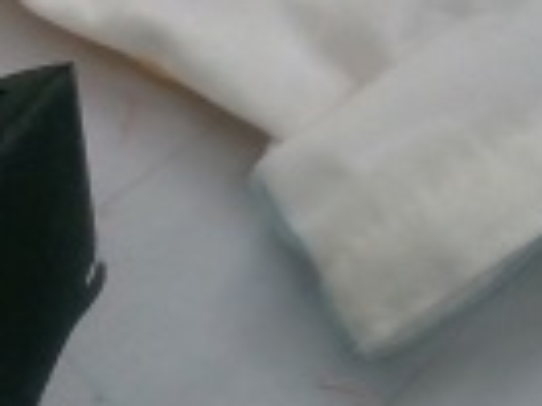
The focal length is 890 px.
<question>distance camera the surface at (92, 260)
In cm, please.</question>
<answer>about 11.0cm</answer>
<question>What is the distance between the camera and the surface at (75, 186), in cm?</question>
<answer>about 10.5cm</answer>
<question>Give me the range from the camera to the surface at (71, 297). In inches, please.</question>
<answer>about 4.1in</answer>
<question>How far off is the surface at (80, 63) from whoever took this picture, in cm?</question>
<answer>about 27.6cm</answer>
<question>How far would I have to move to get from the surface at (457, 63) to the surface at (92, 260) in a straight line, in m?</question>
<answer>about 0.131m</answer>
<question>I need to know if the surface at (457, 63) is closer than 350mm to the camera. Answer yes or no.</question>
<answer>yes</answer>
